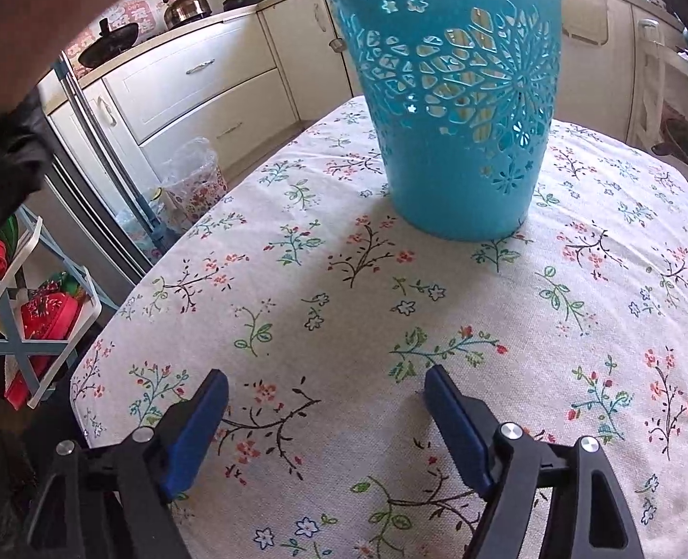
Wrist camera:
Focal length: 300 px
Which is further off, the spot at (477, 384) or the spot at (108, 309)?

spot at (108, 309)

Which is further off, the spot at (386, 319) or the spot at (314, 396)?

spot at (386, 319)

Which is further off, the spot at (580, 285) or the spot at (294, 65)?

spot at (294, 65)

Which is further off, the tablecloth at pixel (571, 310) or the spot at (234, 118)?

spot at (234, 118)

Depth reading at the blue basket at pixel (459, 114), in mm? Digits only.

109

